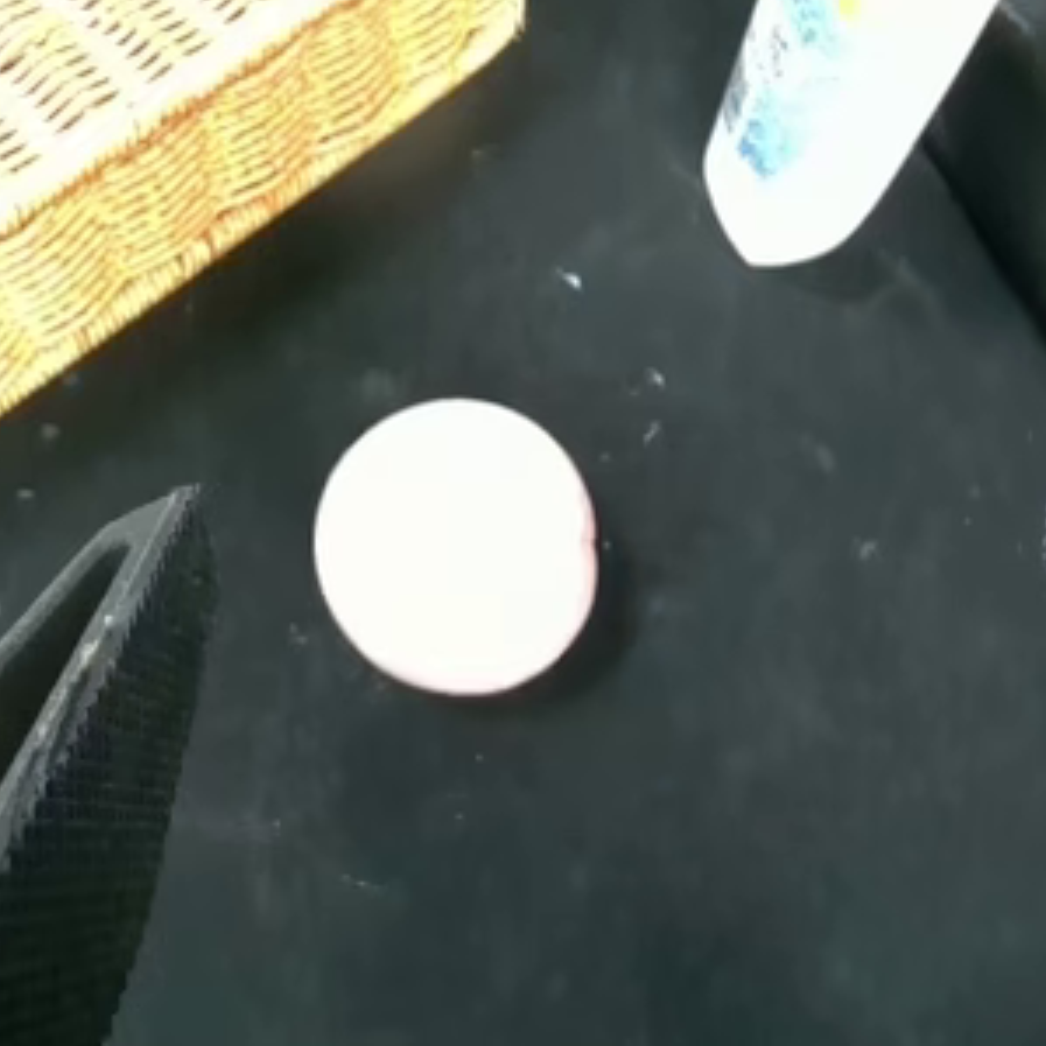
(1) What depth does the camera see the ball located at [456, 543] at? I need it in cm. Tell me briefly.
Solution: The camera is 26 centimeters from the ball located at [456, 543].
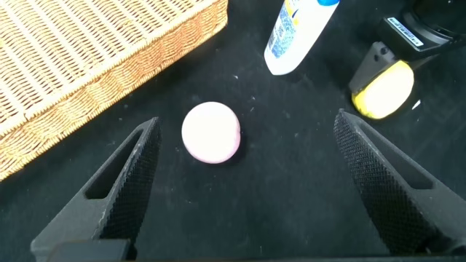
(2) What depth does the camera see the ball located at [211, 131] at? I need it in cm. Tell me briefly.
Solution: The camera is 25 centimeters from the ball located at [211, 131].
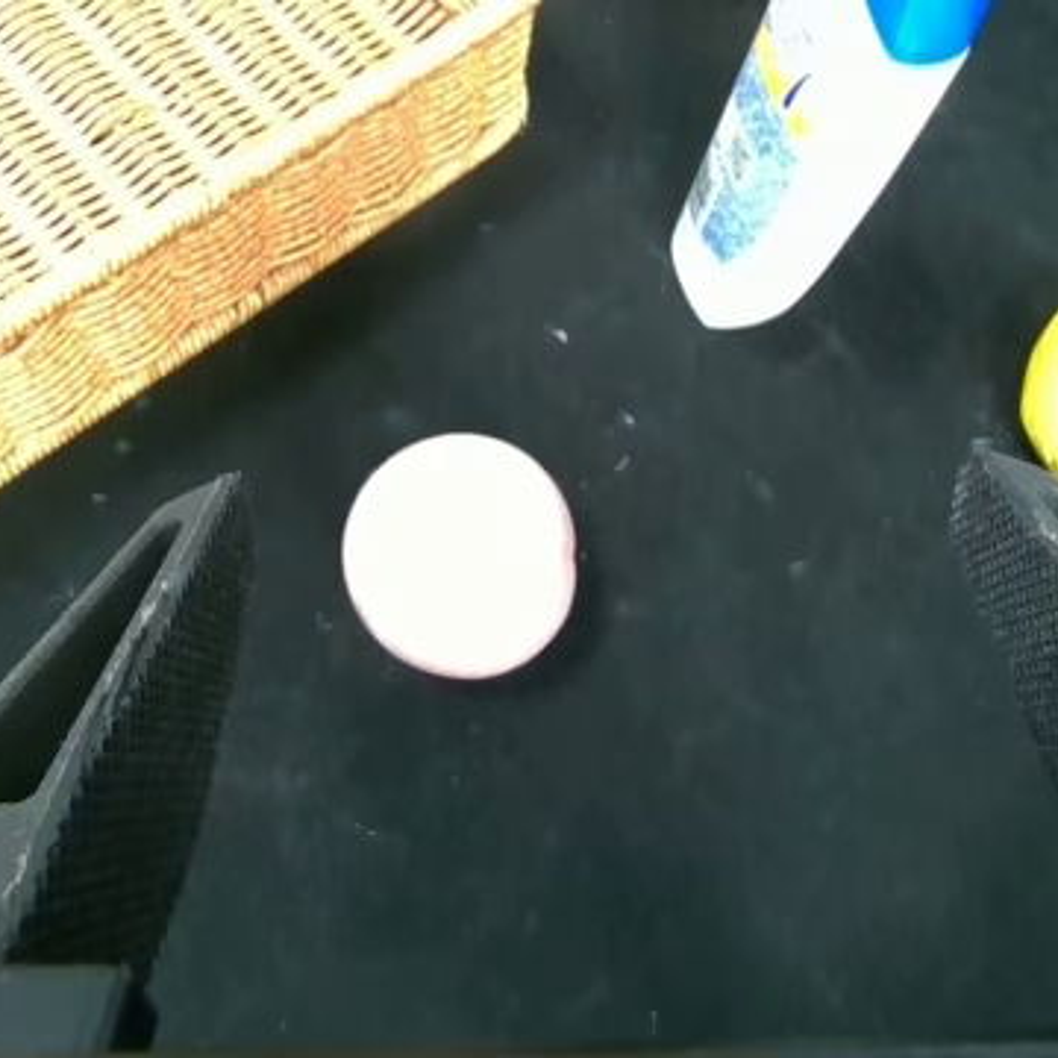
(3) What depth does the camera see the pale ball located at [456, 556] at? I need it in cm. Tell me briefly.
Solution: The camera is 26 centimeters from the pale ball located at [456, 556].
